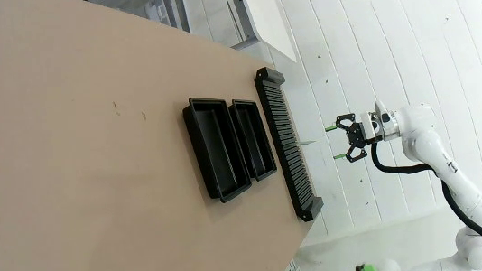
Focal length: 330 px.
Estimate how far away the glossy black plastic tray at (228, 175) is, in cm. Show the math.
Physical size ≈ 19.1 cm
Edges: (201, 98), (232, 198)
Apparent size = sqrt((232 - 201)^2 + (198 - 98)^2) = 105 px
Distance from the camera = focal length * physical size / apparent size = 330 * 19.1 / 105 = 60.0 cm
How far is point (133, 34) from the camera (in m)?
0.462
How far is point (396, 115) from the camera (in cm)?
91.0
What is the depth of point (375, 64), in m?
1.968
